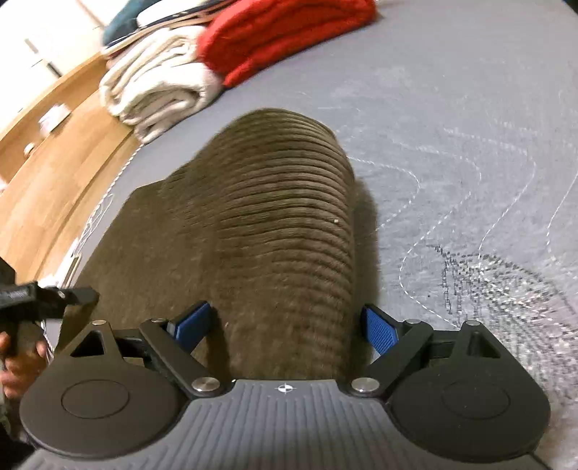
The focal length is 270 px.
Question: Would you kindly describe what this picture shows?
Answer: A black gripper is close to a brown piece of fabric heaped on a grey quilted surface, with more folded fabrics behind it.

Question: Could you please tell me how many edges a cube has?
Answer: Twelve edges

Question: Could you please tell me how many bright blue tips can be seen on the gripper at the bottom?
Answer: There are two bright blue tips.

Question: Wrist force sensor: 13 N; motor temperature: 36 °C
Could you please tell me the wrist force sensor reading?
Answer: 13 N

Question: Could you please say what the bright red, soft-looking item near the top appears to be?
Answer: A folded blanket or towel

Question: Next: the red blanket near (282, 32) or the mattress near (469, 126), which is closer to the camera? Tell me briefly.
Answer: The mattress is the nearer one.

